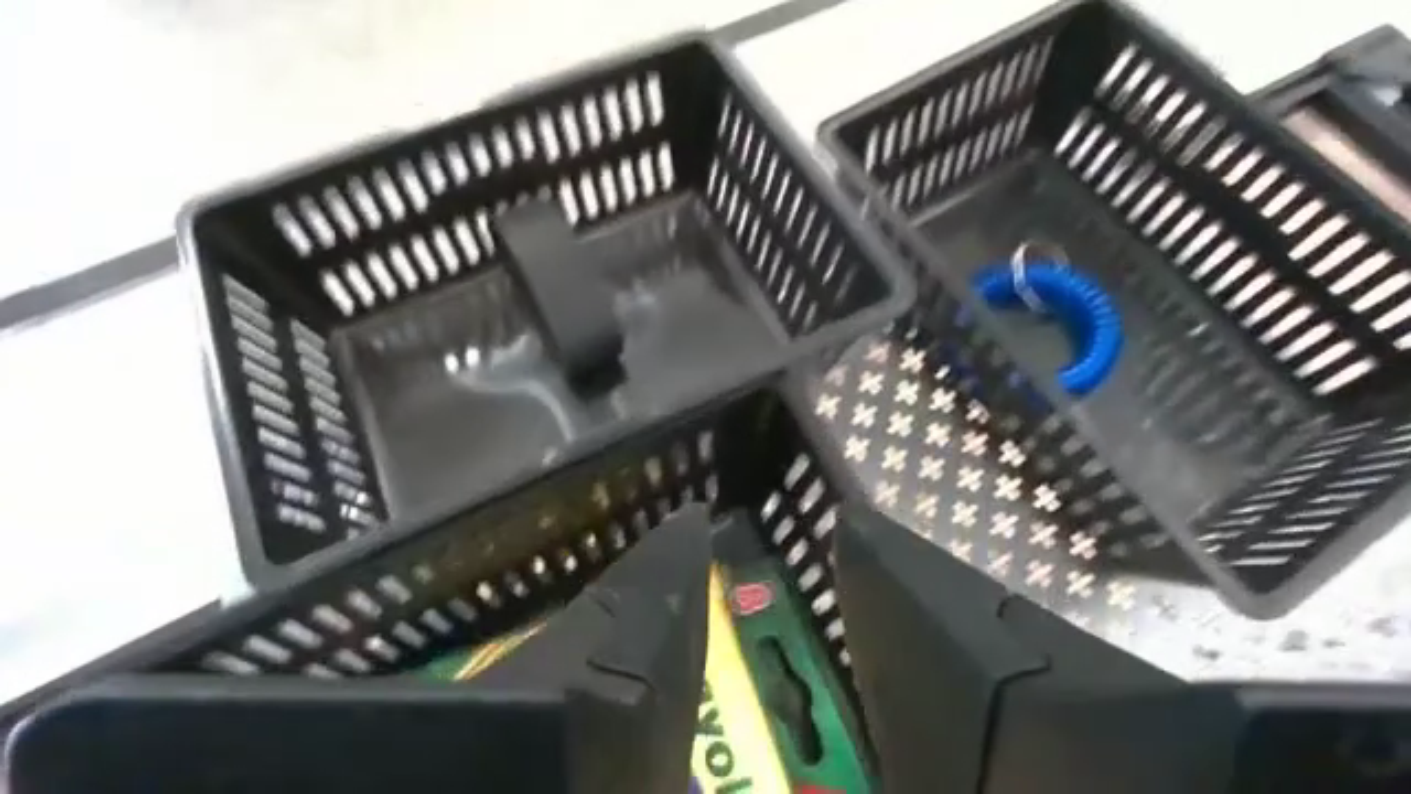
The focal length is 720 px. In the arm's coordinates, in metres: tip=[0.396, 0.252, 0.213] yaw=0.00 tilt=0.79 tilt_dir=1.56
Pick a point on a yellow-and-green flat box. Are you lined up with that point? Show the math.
Yellow-and-green flat box: at (739, 706)
Spot straight below the gripper: (748, 613)
Gap right in the picture ≈ -0.003 m
Gap up in the picture ≈ -0.022 m
Picture right, in the arm's axes = (cos(yaw), sin(yaw)) = (cos(0.00), sin(0.00)) = (1.000, 0.000)
Picture up, in the arm's axes = (-sin(yaw), cos(yaw)) = (0.000, 1.000)
Move = gap right × picture right + gap up × picture up = -0.003 × (1.000, 0.000) + (-0.022) × (0.000, 1.000) = (-0.003, -0.022) m
Goal = tip + move = (0.396, 0.252) + (-0.003, -0.022) = (0.393, 0.230) m
Distance to move = √((-0.003)² + (-0.022)²) = 0.022 m
Lined up (within 0.02 m)? 0.022 ≥ 0.02, so no
